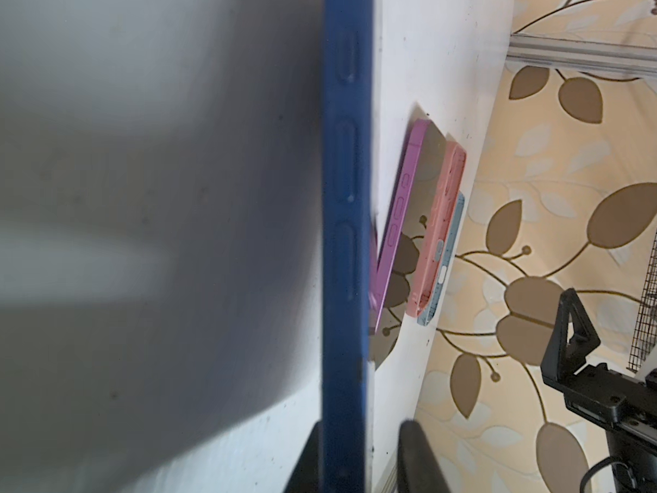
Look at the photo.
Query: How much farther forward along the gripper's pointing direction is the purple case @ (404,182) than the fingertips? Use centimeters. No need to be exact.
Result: 12 cm.
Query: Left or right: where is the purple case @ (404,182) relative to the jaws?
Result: Right.
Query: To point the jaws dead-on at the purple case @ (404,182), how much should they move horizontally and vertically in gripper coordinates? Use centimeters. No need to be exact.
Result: Right by 2 cm / up by 2 cm.
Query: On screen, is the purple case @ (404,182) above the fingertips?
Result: Yes.
